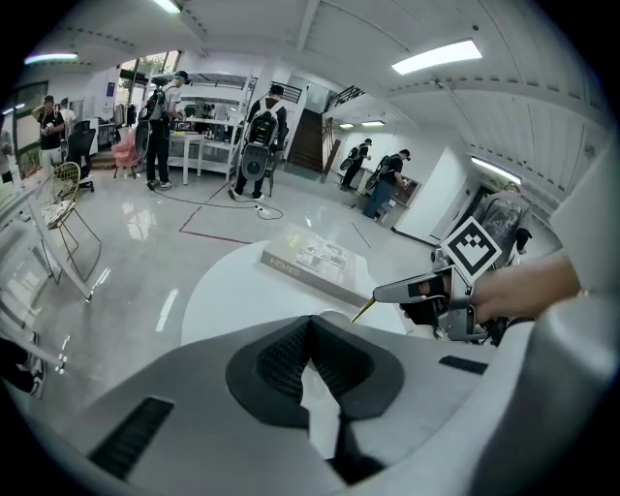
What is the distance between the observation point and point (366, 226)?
283.1cm

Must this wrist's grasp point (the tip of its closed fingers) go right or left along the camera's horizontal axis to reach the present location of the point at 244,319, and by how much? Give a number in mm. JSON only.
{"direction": "left", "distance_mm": 117}

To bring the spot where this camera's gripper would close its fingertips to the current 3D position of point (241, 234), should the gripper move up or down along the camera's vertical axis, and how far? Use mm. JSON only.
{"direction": "up", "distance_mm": 162}

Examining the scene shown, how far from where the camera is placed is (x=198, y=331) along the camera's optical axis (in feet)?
0.589

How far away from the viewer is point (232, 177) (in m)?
2.482

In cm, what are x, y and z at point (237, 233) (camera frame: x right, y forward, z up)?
(-68.9, 137.5, 11.8)

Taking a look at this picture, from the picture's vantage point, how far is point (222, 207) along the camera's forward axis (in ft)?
5.317

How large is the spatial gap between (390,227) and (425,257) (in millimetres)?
1095

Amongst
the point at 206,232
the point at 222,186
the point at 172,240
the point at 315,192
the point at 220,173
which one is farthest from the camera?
the point at 315,192

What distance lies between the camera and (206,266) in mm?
980

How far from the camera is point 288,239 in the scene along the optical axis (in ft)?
1.245

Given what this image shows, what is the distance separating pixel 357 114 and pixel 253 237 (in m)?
5.376

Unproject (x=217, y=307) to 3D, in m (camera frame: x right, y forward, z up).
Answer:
(-0.158, 0.224, -0.110)

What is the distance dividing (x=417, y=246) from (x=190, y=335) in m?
4.203

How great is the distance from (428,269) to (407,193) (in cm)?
173.5

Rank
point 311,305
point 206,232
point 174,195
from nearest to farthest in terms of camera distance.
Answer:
point 311,305 → point 206,232 → point 174,195

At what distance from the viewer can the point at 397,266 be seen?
1990 millimetres

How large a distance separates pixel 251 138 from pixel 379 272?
231.0 centimetres

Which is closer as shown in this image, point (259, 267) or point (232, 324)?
point (232, 324)

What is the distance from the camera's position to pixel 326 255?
387 mm

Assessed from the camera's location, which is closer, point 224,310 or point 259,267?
point 224,310

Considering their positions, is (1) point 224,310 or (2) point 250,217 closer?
(1) point 224,310

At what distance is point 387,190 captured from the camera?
2.847 meters

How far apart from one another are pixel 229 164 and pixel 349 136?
5.058 m

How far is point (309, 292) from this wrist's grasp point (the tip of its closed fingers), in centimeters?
22.0

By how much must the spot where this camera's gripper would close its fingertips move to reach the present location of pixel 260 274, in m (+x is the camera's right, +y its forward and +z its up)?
(-0.112, 0.203, -0.011)

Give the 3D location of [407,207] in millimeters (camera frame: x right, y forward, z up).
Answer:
(2296, 2899, 870)
